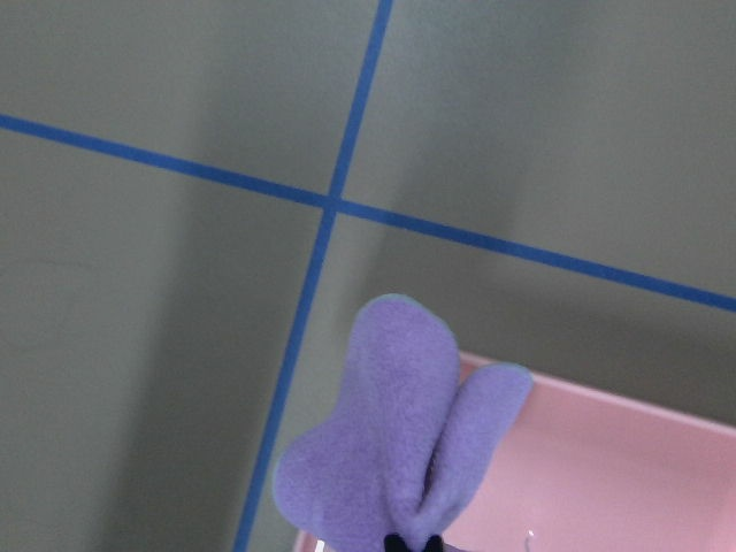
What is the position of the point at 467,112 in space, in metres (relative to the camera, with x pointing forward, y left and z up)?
(0.396, -0.073, 0.121)

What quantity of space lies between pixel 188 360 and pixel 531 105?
0.32m

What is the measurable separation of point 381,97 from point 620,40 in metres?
0.18

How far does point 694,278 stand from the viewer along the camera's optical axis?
1.297 ft

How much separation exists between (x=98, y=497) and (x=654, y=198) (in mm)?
475

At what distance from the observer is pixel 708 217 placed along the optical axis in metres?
0.40

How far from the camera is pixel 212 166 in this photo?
0.40 meters

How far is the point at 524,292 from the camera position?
0.40 meters

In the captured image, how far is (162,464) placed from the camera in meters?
0.40

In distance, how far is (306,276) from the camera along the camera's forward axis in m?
0.40

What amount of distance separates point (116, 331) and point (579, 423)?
35.2 centimetres

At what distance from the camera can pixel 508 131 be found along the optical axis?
39.6 centimetres

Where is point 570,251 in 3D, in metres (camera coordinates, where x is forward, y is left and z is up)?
(0.396, -0.150, 0.017)

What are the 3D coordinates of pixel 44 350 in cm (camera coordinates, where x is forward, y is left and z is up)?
(40.2, 24.6, -5.7)

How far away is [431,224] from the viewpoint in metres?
0.40

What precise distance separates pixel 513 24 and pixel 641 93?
0.11m

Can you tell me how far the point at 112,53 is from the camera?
39.8cm

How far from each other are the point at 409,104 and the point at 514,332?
0.616 feet
